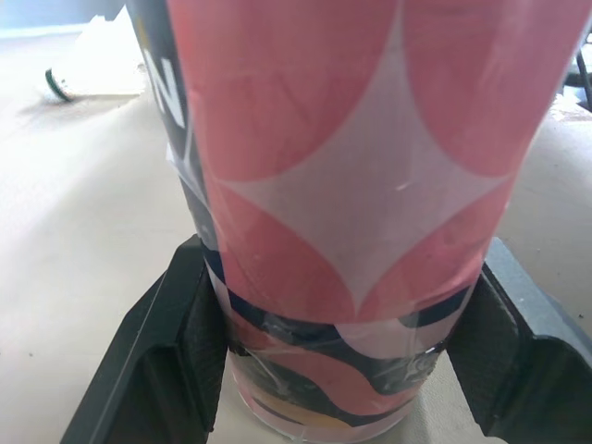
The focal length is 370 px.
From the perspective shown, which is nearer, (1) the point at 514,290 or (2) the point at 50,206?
(1) the point at 514,290

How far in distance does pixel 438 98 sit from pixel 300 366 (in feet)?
0.16

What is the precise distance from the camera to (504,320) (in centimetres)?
6.0

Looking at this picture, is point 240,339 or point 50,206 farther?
point 50,206

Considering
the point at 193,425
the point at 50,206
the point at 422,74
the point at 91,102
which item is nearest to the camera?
the point at 422,74

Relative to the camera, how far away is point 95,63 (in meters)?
0.27

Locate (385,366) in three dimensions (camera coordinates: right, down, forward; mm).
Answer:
(15, 26, 64)

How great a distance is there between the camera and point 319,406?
0.07m

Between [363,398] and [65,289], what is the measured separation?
11.0 cm

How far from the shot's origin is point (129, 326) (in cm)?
6.0

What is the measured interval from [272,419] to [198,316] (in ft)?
0.11

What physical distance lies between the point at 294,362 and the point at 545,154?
0.18 meters

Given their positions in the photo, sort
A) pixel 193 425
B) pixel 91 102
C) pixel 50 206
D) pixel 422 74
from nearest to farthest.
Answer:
1. pixel 422 74
2. pixel 193 425
3. pixel 50 206
4. pixel 91 102

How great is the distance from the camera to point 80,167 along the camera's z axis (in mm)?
203

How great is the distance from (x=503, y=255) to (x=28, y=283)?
151 millimetres

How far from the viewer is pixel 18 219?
165 mm

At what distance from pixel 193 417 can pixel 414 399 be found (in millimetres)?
48

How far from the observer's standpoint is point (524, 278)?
6.4 cm

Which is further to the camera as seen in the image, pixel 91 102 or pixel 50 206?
pixel 91 102

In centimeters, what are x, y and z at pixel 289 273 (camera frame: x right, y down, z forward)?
(-0.1, 0.8, 5.4)

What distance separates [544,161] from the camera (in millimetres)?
174

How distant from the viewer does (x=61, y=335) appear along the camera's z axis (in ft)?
0.36

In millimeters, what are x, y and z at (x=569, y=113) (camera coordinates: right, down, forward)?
(163, -65, 217)
